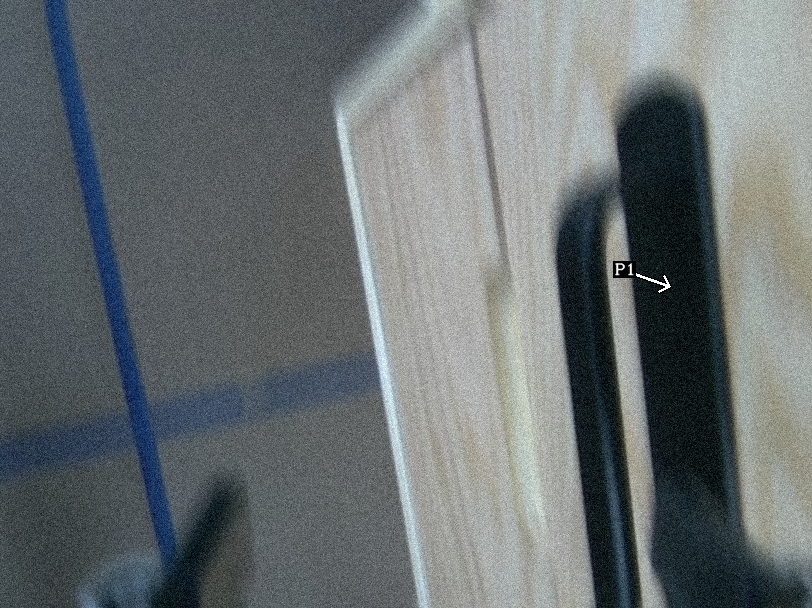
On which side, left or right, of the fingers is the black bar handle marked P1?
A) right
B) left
A) right
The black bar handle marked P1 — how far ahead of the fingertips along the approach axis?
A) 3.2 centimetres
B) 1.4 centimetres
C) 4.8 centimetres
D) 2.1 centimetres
A) 3.2 centimetres
